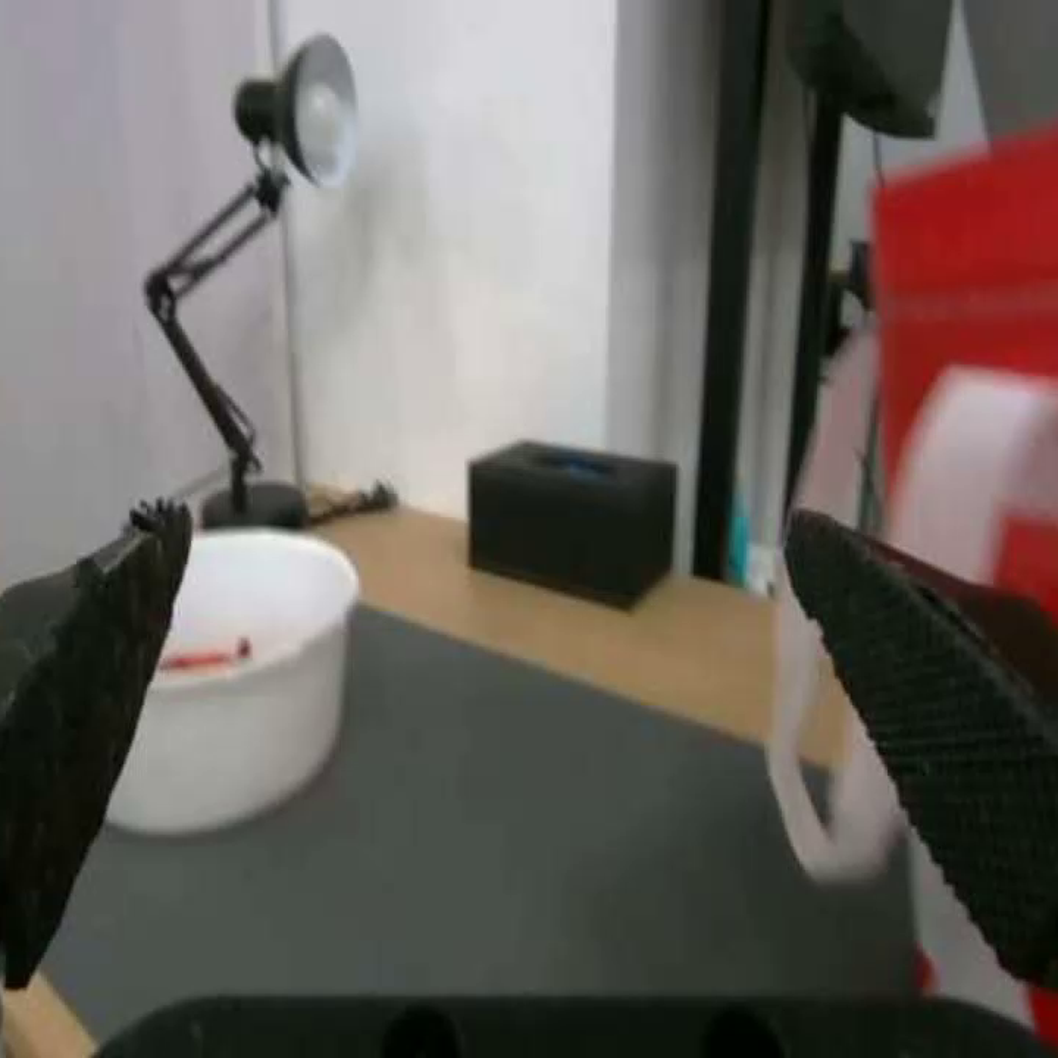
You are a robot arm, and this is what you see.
From this vantage point, how far off is the black box in m?
0.740
What would the black box measure tip to tip in m?
0.225
